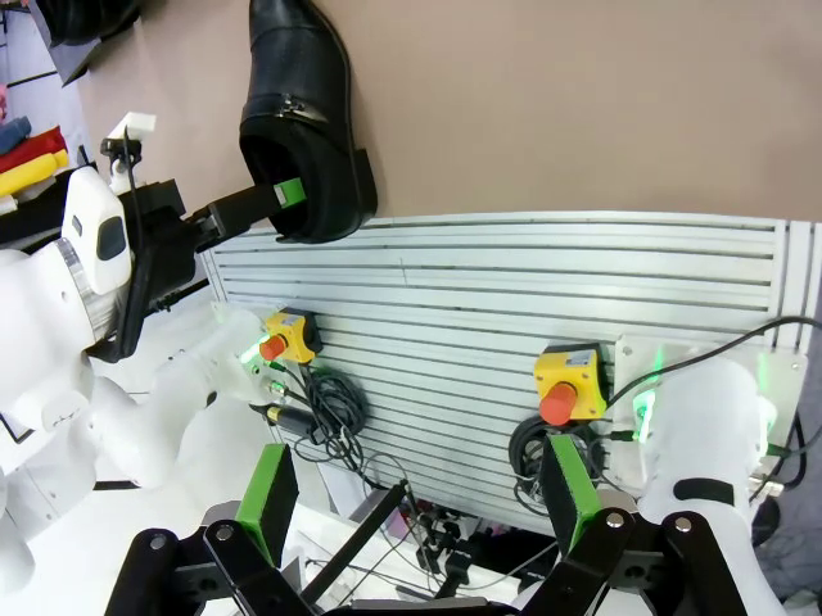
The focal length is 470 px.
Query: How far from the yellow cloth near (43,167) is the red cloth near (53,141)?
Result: 5.8 inches
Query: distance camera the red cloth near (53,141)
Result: 54.1 inches
